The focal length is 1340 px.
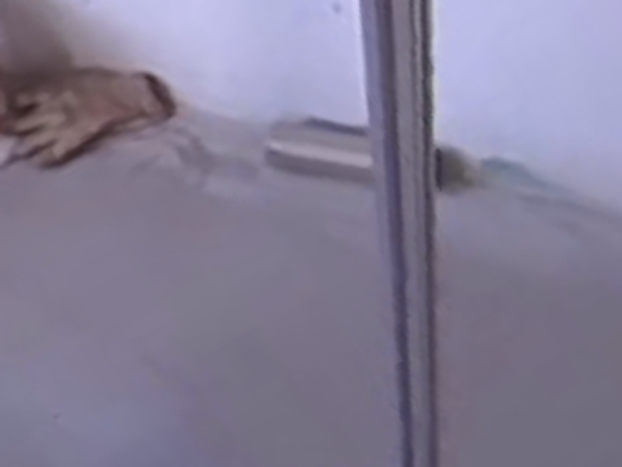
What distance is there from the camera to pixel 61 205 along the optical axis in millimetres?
1932

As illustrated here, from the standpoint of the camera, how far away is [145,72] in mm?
1906

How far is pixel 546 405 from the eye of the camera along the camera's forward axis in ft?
5.400

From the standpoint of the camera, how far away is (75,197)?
1.929m

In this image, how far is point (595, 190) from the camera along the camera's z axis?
1753 mm

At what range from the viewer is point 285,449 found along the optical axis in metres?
1.596

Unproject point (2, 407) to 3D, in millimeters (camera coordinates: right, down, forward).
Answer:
(-397, 225, 1755)

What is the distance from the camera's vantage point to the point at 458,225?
5.659 ft

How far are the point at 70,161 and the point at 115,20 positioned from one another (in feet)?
0.685

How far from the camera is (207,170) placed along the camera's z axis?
6.189 ft

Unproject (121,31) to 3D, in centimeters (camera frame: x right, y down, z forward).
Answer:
(-26.2, -28.0, 188.9)

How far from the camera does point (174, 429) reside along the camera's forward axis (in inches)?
67.24

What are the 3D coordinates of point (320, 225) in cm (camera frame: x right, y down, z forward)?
(1.3, -1.1, 177.5)
